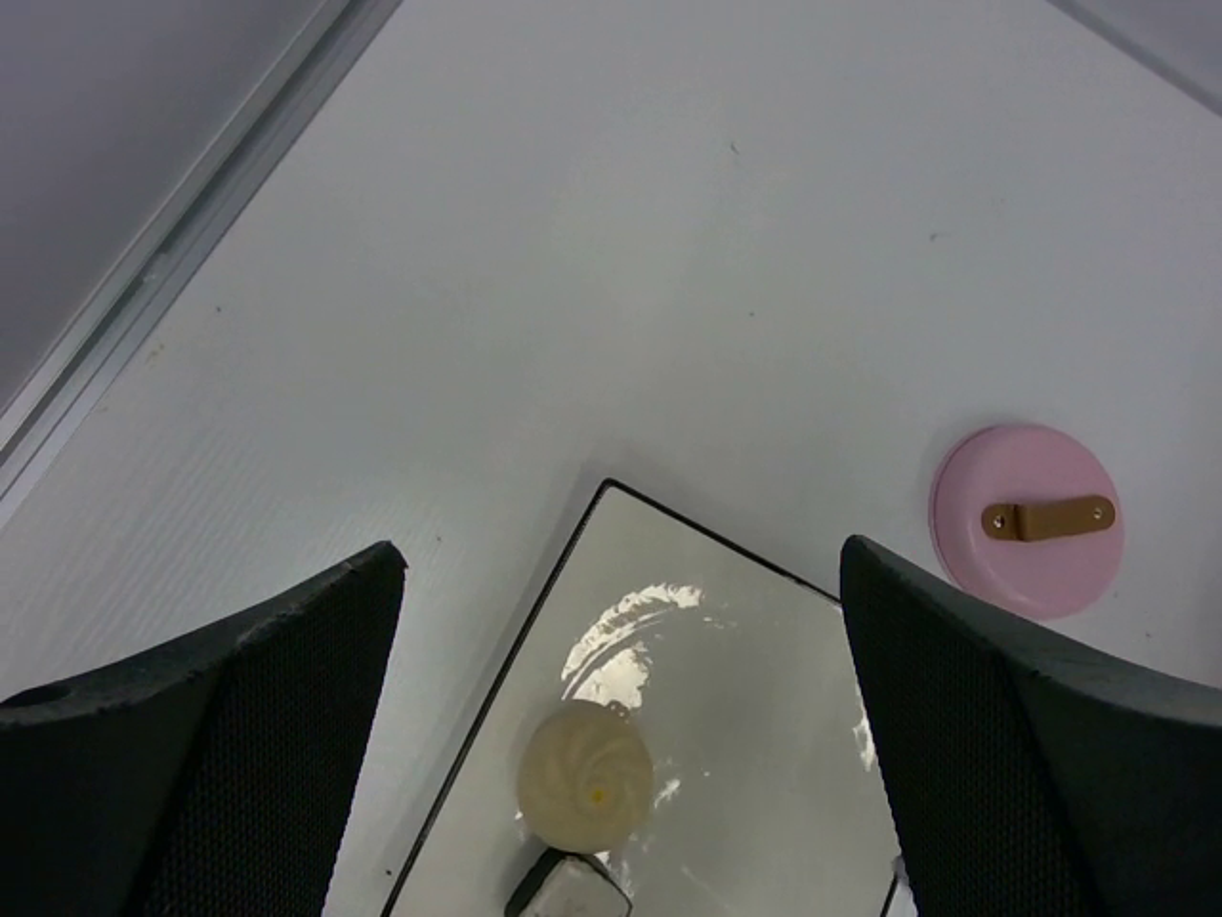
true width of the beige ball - 57 mm
